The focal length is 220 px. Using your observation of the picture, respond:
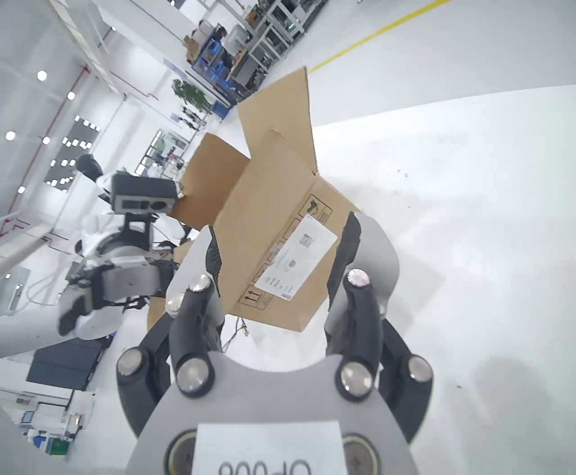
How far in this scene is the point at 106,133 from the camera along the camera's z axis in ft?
19.66

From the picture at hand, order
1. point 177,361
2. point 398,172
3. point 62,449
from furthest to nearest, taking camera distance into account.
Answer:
point 62,449 > point 398,172 > point 177,361

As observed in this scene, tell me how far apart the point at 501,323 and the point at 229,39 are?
6646 millimetres

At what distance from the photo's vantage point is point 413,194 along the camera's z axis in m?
0.33

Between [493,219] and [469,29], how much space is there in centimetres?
169.3

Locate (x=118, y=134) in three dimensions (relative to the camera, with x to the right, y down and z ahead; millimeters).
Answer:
(-4581, -2834, 6136)

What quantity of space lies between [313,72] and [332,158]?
2.85 metres

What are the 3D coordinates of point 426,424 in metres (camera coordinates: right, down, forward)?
(0.160, 0.205, 0.206)

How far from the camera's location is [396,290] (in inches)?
11.56

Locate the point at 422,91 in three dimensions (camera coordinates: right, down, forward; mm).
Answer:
(874, -832, 1191)

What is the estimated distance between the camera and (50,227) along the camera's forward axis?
230.25 inches

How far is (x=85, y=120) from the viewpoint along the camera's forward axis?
5.85m

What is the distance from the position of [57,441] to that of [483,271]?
6191 millimetres

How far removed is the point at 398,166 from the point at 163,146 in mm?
7684

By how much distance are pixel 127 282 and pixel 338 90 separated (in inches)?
92.39

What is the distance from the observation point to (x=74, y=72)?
17.599ft

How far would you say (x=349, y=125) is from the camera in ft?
1.80

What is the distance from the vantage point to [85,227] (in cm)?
32.3

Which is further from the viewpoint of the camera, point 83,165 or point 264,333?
point 83,165

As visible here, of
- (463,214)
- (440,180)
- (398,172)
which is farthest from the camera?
(398,172)

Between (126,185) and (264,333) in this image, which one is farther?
(264,333)

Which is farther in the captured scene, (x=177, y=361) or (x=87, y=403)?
(x=87, y=403)

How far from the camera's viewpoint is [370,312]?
0.07 metres
